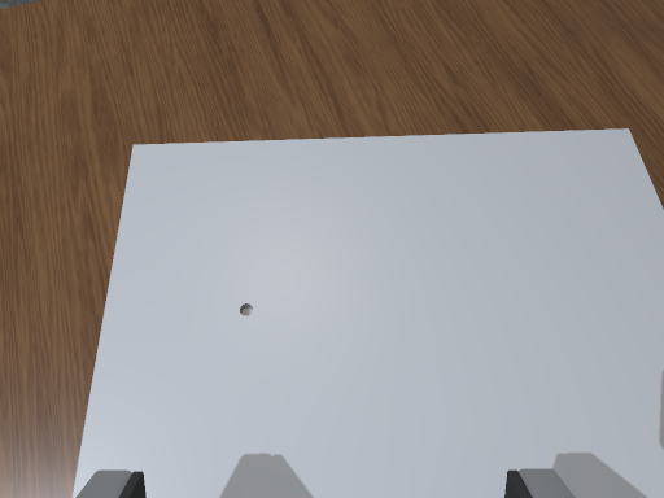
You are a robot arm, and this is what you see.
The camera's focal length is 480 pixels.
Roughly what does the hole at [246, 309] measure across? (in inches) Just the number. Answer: 0.2
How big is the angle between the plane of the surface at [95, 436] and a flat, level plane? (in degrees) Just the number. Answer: 0
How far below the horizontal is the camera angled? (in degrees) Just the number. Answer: 63
